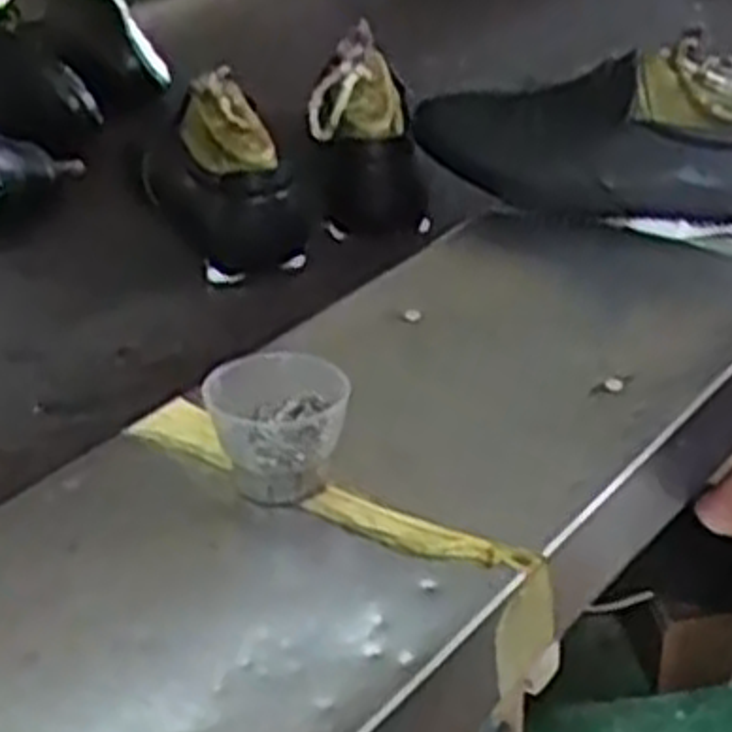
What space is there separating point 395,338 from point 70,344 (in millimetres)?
212

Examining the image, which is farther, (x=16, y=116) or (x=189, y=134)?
(x=16, y=116)

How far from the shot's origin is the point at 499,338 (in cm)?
78.2

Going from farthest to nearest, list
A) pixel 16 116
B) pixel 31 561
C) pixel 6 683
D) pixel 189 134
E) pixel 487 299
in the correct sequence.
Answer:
1. pixel 16 116
2. pixel 189 134
3. pixel 487 299
4. pixel 31 561
5. pixel 6 683

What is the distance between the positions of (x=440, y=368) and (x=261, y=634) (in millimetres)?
264

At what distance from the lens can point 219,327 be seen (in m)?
0.811

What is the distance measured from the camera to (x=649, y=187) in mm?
841

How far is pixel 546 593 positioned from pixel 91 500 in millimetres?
206

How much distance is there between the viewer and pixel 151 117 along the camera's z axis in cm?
108.8

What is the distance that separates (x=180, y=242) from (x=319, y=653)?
45.9 centimetres

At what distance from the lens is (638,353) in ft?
2.285

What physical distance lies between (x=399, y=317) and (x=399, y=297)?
12 mm

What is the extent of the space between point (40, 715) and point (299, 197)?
1.608 ft

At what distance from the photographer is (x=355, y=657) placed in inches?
20.18

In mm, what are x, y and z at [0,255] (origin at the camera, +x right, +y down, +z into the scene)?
(-251, -76, 932)

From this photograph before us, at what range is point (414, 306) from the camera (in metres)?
0.752

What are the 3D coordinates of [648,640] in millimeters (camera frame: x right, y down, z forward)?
(315, 307, 1443)

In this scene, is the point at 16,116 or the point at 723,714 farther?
the point at 723,714

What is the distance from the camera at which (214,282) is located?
883 mm

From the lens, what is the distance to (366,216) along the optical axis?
3.037 feet

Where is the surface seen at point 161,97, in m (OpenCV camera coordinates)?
(-0.164, -0.217, 1.087)

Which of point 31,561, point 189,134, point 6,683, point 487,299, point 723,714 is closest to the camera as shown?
point 6,683

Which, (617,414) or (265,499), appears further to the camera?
(617,414)
